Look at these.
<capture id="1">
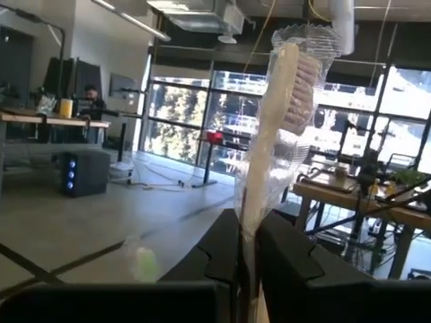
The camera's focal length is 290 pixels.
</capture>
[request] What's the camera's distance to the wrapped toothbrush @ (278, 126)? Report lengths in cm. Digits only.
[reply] 10
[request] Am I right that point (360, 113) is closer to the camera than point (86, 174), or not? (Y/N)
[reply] N.
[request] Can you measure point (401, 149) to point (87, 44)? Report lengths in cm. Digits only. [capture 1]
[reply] 463
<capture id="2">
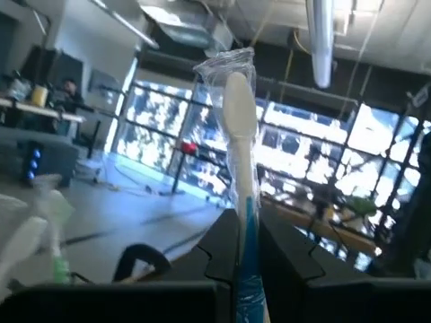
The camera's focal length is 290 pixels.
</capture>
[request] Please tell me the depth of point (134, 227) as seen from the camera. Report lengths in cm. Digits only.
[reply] 290
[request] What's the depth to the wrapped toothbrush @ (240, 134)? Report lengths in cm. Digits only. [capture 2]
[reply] 9
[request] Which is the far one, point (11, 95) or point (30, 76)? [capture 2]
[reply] point (30, 76)
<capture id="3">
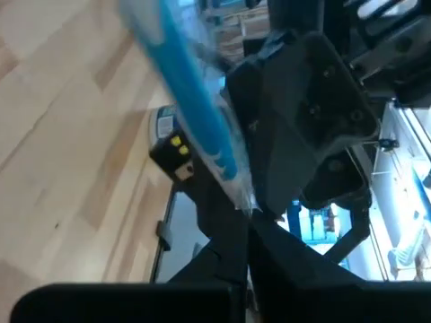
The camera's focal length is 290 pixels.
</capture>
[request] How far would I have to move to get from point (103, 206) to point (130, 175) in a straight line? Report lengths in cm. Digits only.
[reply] 7
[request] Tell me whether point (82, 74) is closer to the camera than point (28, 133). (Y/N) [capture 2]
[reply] N.
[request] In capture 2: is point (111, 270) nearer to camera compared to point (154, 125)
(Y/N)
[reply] Y.
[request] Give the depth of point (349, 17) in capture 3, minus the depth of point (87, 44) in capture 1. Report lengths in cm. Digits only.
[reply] -414
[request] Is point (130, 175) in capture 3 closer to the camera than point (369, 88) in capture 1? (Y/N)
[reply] Y.
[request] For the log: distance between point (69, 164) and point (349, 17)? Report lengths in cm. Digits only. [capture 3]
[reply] 29
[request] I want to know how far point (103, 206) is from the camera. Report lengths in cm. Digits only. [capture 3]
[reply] 35
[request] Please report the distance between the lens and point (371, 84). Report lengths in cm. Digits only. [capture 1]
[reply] 396
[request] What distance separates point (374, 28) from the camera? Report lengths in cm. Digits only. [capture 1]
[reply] 393
